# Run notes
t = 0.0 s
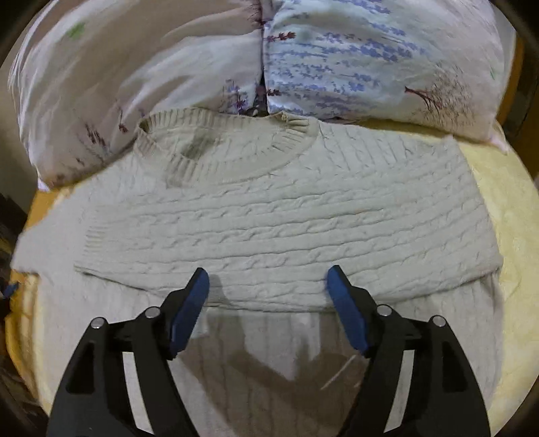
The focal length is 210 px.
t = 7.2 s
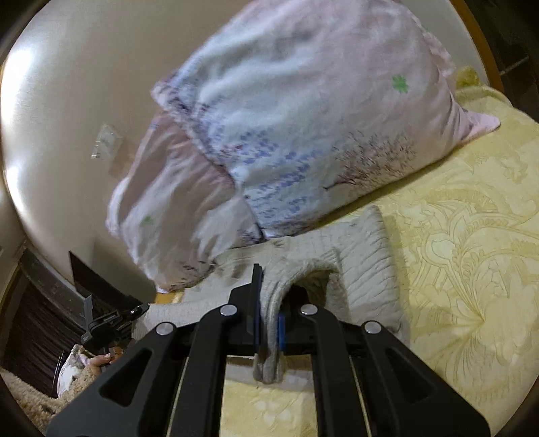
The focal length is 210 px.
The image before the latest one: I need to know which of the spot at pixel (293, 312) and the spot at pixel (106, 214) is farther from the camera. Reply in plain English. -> Comparing how far the spot at pixel (293, 312) and the spot at pixel (106, 214) are from the camera, the farther is the spot at pixel (106, 214).
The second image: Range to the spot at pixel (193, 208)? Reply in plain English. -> The camera is separated from the spot at pixel (193, 208) by 40.2 centimetres.
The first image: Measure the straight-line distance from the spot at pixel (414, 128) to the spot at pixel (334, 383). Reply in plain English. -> The vector from the spot at pixel (414, 128) to the spot at pixel (334, 383) has a length of 28.6 centimetres.
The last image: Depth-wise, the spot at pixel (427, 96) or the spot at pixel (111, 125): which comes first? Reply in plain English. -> Of the spot at pixel (427, 96) and the spot at pixel (111, 125), the camera is closer to the spot at pixel (427, 96).
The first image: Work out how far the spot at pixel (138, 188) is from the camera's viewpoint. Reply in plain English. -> Along the camera's viewing axis, the spot at pixel (138, 188) is 18.3 centimetres out.
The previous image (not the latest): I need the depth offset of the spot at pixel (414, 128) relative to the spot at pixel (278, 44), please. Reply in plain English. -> How much farther the spot at pixel (414, 128) is than the spot at pixel (278, 44) from the camera: 4.8 centimetres.
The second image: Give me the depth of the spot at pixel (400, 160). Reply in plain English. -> The scene depth at the spot at pixel (400, 160) is 22.9 centimetres.
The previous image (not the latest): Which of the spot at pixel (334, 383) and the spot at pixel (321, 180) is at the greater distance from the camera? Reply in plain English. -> Checking the spot at pixel (334, 383) against the spot at pixel (321, 180), the farther from the camera turns out to be the spot at pixel (321, 180).
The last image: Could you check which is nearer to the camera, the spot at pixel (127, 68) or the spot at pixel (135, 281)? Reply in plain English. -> Between the spot at pixel (135, 281) and the spot at pixel (127, 68), the nearer to the camera turns out to be the spot at pixel (127, 68).
